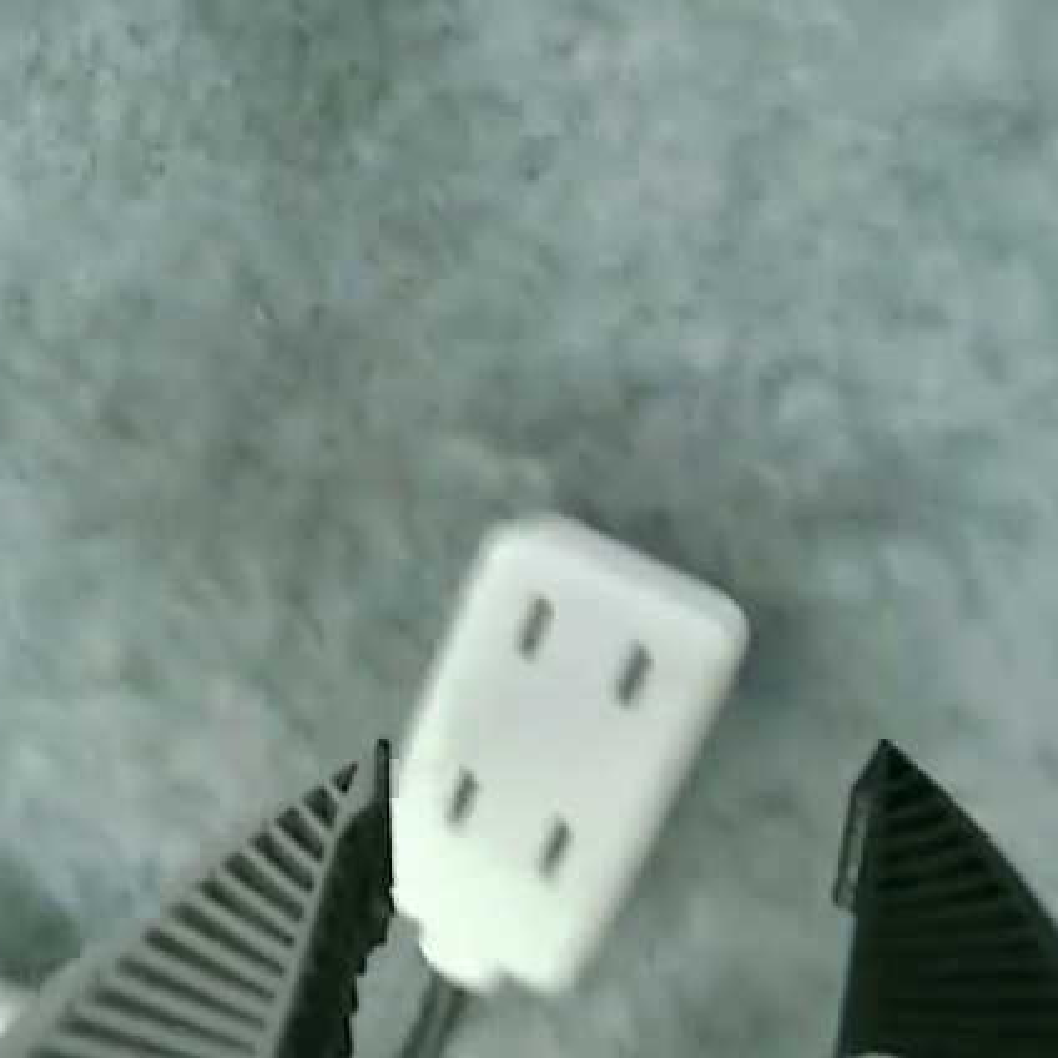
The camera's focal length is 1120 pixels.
**How far should the jaws open to grab the plug at x=582, y=674? I need it in cm. No need to be exact. Say it as you would aloud.**
Three centimetres.

**Along whichever side is longest, how long is the plug at x=582, y=674? I need it in cm. No need to be exact. Say it as you would aloud.**
Six centimetres.

